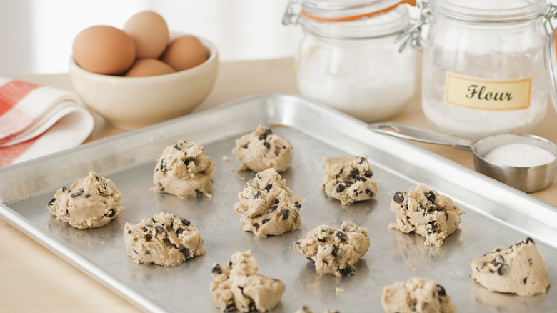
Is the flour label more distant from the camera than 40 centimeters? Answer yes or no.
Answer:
Yes
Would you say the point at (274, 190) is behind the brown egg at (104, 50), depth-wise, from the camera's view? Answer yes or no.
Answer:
No
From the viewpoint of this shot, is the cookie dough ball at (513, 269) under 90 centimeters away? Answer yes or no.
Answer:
Yes
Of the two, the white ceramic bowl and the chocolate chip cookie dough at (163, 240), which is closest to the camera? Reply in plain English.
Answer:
That would be the chocolate chip cookie dough.
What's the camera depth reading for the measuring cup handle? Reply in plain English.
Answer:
About 82.9 centimeters from the camera.
